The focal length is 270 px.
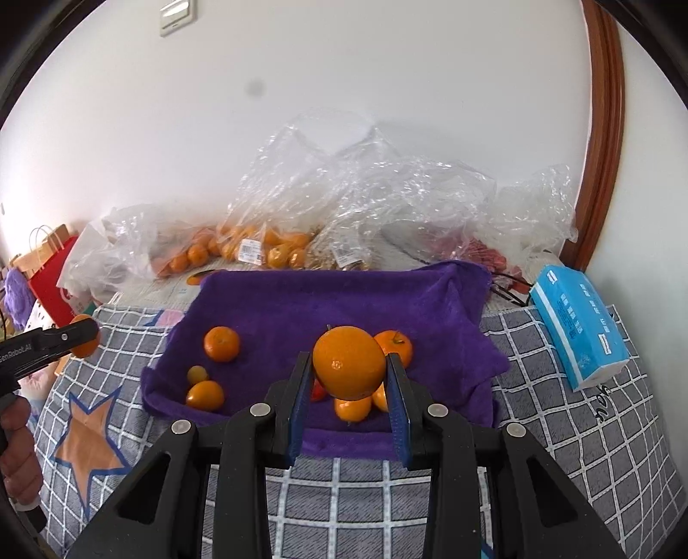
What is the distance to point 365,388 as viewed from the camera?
0.338 feet

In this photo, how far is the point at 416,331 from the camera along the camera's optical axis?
29.4cm

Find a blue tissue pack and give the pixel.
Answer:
[578, 327]

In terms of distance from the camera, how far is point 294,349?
0.282 meters

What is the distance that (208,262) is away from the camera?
43.6 centimetres

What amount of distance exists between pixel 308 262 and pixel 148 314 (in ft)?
0.901

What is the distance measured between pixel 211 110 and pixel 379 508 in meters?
0.587

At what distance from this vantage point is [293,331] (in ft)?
0.992

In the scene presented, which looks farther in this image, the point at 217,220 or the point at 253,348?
the point at 217,220

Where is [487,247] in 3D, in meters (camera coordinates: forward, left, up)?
(0.369, -0.216, 0.072)

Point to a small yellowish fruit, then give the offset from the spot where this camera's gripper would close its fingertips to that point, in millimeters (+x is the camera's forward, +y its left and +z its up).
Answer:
(197, 374), offset (106, 159, -48)

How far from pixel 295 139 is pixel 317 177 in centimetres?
8.0

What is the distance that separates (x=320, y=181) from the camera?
0.371 metres

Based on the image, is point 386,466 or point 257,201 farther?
point 257,201

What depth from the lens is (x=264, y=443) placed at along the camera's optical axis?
0.219 ft

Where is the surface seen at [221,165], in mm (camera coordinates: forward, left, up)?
(407, 234, 236)

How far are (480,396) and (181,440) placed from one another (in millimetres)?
221

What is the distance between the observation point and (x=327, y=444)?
0.183 m

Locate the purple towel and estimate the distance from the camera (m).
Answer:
[344,297], 0.335 m

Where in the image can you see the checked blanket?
(559, 430)

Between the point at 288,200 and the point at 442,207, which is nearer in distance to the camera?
the point at 442,207
